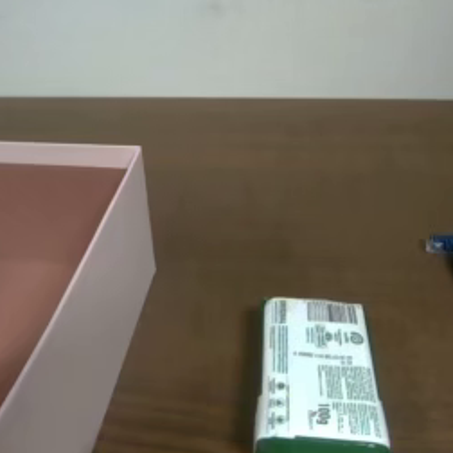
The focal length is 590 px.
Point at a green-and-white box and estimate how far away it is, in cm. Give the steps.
Location: (320, 419)
Edges: (261, 385), (376, 392)
Apparent size = √((376 - 261)² + (392 - 385)²) = 115 px
Physical size ≈ 5.1 cm
Depth = focal length × physical size / apparent size = 590 × 5.1 / 115 = 26.2 cm
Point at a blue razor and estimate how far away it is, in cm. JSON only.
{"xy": [444, 243], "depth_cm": 38.5}
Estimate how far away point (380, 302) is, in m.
0.35
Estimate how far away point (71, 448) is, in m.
0.25
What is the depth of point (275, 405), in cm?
25.6
